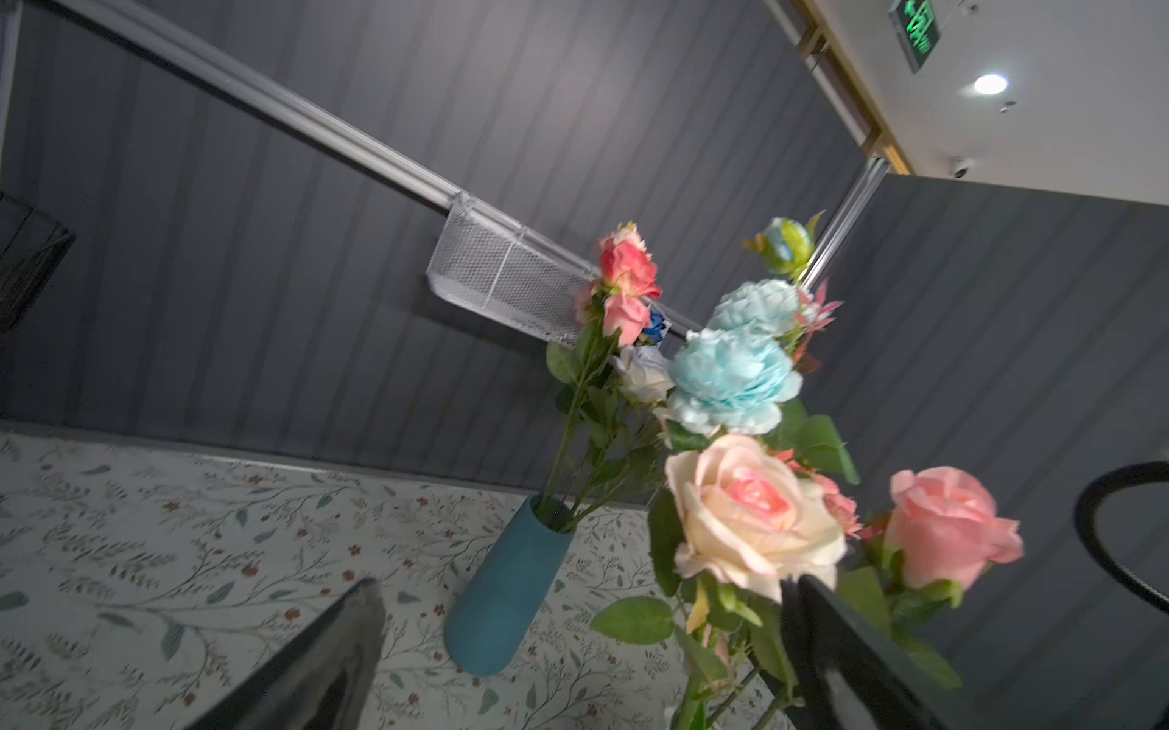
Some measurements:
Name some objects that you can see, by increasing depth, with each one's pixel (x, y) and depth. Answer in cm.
artificial flower bouquet: [750, 504]; 18.1 cm
artificial flower bouquet: [613, 374]; 46.9 cm
teal vase: [486, 626]; 49.4 cm
white mesh basket: [513, 278]; 63.0 cm
round ceiling light: [989, 84]; 197.9 cm

